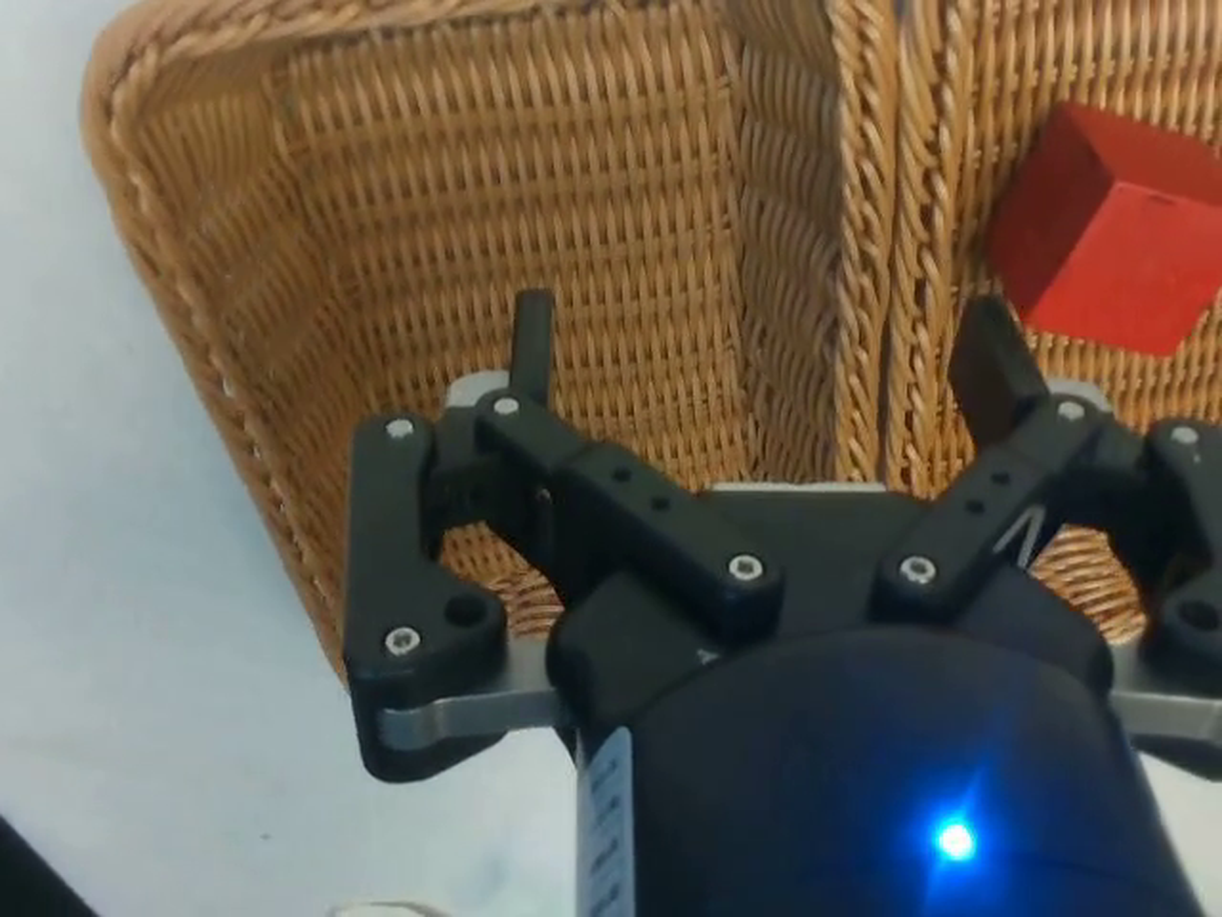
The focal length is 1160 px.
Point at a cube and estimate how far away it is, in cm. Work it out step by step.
Location: (1108, 230)
Endpoints: (1084, 339), (1138, 122)
Span in pixels = √((1138 - 1084)² + (339 - 122)²) = 224 px
Physical span ≈ 6.5 cm
Depth = focal length · physical span / span in pixels = 1160 · 6.5 / 224 = 33.7 cm
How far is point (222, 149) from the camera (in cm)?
31.5
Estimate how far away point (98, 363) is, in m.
0.40
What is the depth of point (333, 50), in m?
0.32
